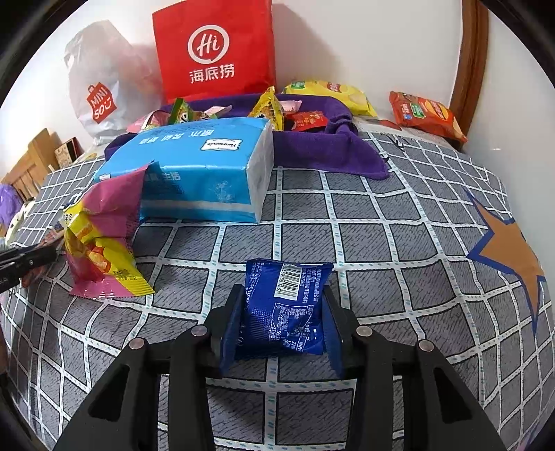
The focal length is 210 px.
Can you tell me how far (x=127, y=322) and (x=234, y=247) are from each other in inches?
3.67

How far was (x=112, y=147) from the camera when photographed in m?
0.211

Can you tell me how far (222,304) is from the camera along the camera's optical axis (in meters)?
0.120

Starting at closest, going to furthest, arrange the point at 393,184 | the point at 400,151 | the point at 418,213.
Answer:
1. the point at 418,213
2. the point at 393,184
3. the point at 400,151

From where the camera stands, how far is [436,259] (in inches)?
5.24

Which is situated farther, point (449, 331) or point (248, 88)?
point (248, 88)

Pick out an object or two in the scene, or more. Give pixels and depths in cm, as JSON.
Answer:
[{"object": "orange packet", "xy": [427, 115], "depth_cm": 32.2}, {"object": "blue snack packet", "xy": [287, 312], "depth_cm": 10.2}]

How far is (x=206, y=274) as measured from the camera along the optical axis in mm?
134

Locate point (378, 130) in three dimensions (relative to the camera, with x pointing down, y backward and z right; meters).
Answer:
(-0.176, -0.302, 0.161)

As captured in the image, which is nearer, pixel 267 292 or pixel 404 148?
pixel 267 292

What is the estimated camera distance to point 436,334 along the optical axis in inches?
3.73

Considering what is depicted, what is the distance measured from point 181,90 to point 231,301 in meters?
0.439

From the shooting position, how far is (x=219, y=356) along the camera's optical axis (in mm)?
66

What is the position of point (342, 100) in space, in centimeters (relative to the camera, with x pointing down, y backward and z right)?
(-25.1, -32.8, 11.3)

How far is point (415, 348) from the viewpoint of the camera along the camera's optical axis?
63 millimetres

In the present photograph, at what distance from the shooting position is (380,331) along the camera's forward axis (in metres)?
0.105

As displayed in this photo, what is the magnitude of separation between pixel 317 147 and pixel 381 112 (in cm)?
34.1

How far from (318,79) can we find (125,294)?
1.693 ft
